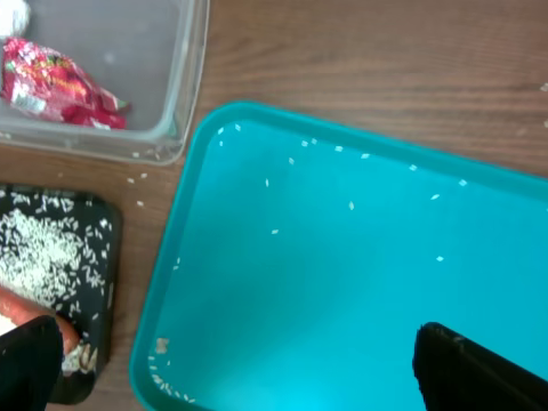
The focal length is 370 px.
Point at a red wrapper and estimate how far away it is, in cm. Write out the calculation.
Location: (51, 90)
Edge pixels: (3, 68), (121, 112)
Apparent span = sqrt((121 - 3)^2 + (112 - 68)^2) = 126 px
Physical span ≈ 11.7 cm
Depth = focal length * physical span / apparent span = 370 * 11.7 / 126 = 34.4 cm
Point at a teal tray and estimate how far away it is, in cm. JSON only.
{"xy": [351, 235], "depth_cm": 34.1}
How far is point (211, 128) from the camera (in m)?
0.35
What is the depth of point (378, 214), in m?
0.34
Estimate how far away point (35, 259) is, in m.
0.36
